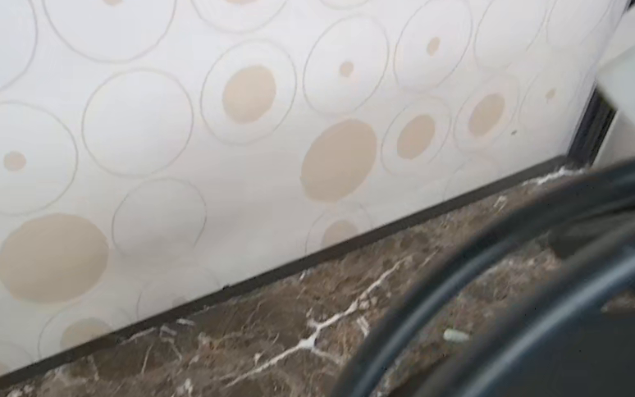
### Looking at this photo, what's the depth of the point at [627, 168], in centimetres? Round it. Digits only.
8

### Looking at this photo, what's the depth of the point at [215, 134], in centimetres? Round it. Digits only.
56

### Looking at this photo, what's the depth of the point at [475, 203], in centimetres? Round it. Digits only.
77

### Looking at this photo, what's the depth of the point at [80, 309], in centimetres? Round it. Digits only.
58

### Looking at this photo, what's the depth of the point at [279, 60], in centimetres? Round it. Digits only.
56

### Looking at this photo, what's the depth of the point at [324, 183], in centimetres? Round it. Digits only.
68

